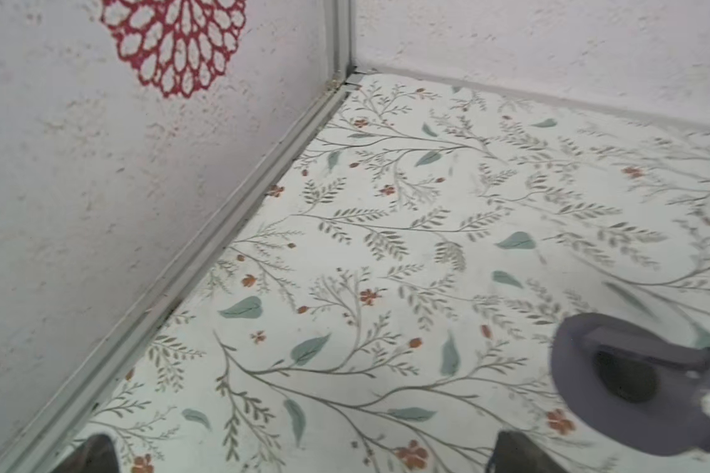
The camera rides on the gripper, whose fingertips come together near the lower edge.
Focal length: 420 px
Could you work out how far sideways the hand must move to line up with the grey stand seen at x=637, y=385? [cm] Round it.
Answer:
20 to the right
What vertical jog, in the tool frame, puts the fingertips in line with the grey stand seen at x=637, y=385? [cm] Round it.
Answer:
11 down
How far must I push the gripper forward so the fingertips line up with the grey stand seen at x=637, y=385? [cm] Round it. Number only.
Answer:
12
